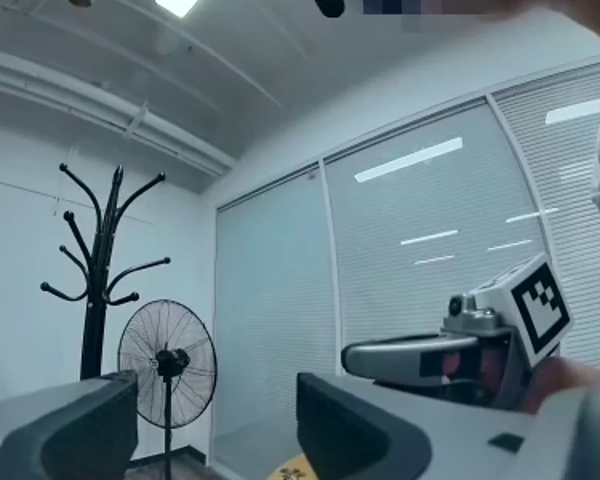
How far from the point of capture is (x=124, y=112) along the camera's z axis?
1.334 m

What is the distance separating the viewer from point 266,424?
138.5 centimetres

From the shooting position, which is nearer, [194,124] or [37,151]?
[37,151]

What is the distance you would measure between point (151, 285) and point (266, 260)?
101.1 centimetres

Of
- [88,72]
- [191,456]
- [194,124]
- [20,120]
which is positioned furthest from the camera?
[194,124]

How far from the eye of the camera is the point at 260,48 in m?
1.917

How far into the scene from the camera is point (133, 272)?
5.260ft

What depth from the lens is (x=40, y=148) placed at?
1.096 metres

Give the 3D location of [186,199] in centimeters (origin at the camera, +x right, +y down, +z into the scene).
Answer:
(-114.5, -45.0, 228.8)

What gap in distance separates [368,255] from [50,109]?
2676 mm

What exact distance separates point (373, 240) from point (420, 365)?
129.9 centimetres

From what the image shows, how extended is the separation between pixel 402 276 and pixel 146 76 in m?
2.650

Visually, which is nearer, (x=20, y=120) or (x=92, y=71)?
(x=20, y=120)

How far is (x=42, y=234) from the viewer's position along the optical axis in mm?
1031

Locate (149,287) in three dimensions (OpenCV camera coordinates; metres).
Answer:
(-1.228, 0.387, 1.697)

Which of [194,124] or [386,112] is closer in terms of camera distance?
[386,112]

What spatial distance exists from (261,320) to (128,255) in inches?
47.42

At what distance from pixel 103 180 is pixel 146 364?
1.544 metres

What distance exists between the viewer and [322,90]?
6.233 feet

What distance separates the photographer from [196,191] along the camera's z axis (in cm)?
243.1

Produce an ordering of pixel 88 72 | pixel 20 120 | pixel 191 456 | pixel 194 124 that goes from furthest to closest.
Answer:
1. pixel 194 124
2. pixel 191 456
3. pixel 88 72
4. pixel 20 120

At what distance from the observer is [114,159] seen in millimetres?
1666

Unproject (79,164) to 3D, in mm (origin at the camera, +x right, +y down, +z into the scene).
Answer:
(-1701, -687, 1368)
